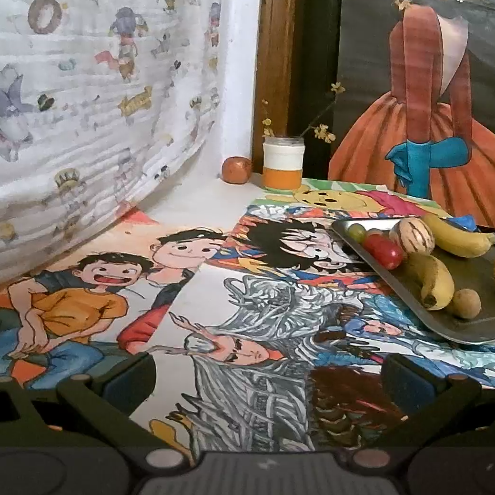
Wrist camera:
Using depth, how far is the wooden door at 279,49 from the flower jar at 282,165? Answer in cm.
distance from the wooden door at 279,49 to the flower jar at 282,165 is roughly 27.9 centimetres

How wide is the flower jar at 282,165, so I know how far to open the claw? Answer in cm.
The estimated width of the flower jar at 282,165 is 7.7 centimetres.

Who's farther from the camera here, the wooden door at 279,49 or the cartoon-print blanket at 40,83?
Of the wooden door at 279,49 and the cartoon-print blanket at 40,83, the more remote from the camera is the wooden door.

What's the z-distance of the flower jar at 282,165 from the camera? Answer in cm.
Measured from the camera, the flower jar at 282,165 is 66.5 centimetres away.

